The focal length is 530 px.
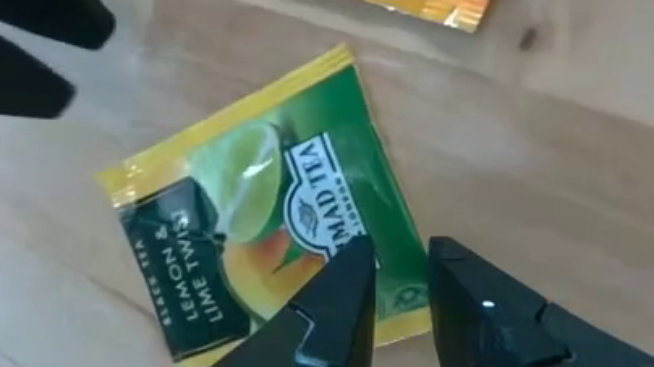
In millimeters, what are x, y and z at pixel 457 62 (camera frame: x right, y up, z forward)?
(27, 25, 108)

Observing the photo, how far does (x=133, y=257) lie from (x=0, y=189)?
5.5 cm

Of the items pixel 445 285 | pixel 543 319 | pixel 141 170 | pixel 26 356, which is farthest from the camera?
pixel 26 356

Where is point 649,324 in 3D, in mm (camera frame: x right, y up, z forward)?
(63, -27, 98)

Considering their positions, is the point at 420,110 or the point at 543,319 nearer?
the point at 543,319

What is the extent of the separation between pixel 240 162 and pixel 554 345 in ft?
0.289

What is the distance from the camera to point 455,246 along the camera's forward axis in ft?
0.324

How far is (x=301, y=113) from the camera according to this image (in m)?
0.123

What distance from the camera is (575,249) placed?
10.2 cm

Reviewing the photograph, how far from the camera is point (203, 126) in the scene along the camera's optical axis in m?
0.135

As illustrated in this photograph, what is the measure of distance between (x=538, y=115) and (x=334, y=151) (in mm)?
45

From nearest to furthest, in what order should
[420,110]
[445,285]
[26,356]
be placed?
[445,285] < [420,110] < [26,356]

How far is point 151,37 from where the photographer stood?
0.139 m

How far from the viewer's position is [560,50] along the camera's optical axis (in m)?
0.099

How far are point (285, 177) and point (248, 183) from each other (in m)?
0.011

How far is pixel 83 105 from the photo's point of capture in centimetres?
15.2

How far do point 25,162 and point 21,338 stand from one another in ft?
0.186

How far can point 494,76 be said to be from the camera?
0.105 meters

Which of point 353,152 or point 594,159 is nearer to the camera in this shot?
point 594,159

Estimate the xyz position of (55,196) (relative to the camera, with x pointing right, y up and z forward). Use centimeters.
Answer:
(-8.0, -0.4, 16.0)

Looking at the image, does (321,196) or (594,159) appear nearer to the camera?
(594,159)

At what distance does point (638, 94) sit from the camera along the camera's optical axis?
0.095m
